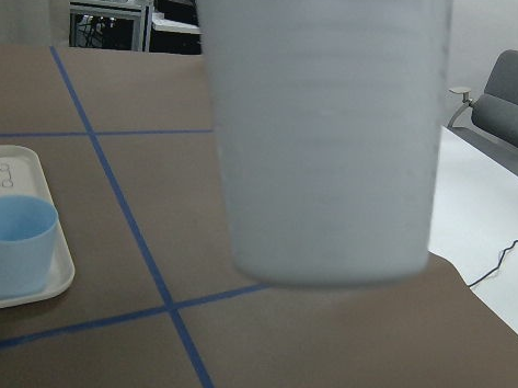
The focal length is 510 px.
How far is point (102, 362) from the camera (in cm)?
47.0
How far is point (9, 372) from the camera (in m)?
0.44
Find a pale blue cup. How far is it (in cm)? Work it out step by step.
Position in the image: (18, 224)
Endpoints: (19, 195), (19, 296)
Span in pixels = 296 − 195 = 101 px
Physical span ≈ 10.0 cm
Depth = focal length × physical span ÷ span in pixels = 510 × 10.0 ÷ 101 = 50.5 cm
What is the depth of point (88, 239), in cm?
60.6
